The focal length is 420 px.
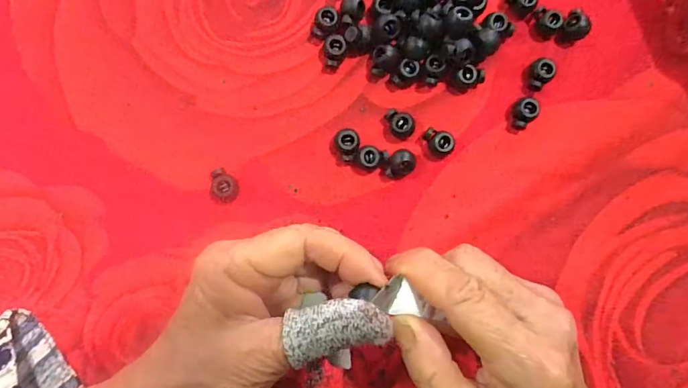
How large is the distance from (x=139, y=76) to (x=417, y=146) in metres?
0.170

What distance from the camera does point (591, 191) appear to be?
26.2 cm

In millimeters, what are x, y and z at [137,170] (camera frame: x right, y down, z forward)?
(-121, -14, 246)

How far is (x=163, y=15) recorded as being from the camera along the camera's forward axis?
24.7cm

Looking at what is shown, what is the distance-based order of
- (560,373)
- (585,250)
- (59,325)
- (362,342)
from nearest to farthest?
(560,373) < (362,342) < (59,325) < (585,250)

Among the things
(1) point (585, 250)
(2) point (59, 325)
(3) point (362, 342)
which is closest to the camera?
(3) point (362, 342)

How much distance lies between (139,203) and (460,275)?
185mm

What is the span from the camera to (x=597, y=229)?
0.863 feet

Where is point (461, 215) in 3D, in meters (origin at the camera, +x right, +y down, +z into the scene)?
(0.072, 0.013, 0.255)

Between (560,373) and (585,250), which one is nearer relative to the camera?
(560,373)

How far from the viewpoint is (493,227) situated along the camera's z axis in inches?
10.11

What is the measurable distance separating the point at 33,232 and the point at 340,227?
0.579 feet

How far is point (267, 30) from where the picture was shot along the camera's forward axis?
254mm

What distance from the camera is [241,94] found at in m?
0.253

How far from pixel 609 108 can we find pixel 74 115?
32.5 cm

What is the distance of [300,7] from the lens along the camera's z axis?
256mm

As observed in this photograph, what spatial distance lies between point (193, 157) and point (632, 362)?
0.966 feet

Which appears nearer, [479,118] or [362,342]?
[362,342]

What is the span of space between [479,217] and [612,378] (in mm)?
129

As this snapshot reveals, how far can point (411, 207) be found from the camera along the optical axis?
0.836ft

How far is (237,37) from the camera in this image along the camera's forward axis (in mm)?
252

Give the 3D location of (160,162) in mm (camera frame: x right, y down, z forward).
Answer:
(-108, -18, 246)

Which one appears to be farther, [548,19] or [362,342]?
[548,19]
